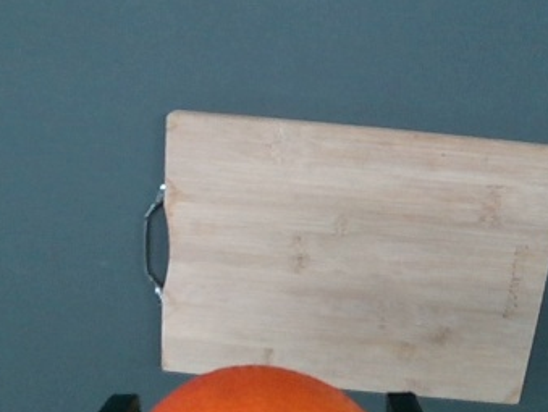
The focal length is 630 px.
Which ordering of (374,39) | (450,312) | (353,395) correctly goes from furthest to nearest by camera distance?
1. (353,395)
2. (450,312)
3. (374,39)

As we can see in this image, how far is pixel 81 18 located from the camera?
0.507 m

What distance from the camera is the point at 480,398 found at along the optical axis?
0.563m

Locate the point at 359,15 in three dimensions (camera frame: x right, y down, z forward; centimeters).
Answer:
(6.8, -15.0, 49.0)

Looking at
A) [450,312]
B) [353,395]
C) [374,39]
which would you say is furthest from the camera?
[353,395]

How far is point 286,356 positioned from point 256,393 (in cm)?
44.2

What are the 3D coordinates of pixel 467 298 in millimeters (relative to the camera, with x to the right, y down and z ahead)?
(168, 80, 534)

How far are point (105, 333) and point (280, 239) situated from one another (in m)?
0.190

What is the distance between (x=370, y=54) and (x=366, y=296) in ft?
0.671

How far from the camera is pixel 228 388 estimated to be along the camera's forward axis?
0.135 meters

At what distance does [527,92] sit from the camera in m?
0.496

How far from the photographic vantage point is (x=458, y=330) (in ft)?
1.784

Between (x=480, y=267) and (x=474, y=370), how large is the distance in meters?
0.101

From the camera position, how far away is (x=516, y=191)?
50.5 cm

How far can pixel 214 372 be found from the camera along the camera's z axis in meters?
0.145

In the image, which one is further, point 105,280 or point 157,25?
point 105,280

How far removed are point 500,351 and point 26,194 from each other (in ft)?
1.439

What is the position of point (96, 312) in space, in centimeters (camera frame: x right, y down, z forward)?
(-16.2, 9.8, 57.9)

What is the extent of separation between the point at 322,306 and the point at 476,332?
0.451 ft

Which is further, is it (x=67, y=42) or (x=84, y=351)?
(x=84, y=351)

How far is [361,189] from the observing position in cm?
51.6

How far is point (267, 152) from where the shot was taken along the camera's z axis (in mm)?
514
